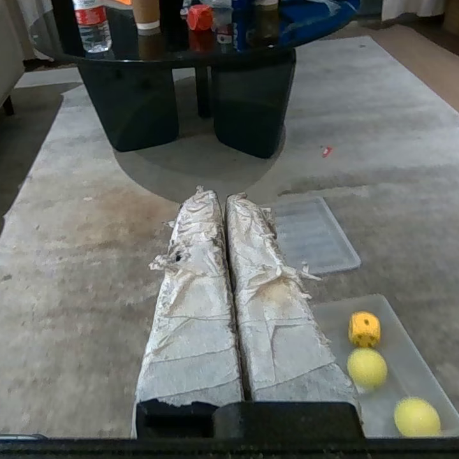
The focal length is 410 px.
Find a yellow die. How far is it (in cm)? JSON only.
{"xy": [364, 324], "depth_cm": 77.9}
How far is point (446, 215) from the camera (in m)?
1.065
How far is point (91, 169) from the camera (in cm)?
139.9
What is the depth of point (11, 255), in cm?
110.4
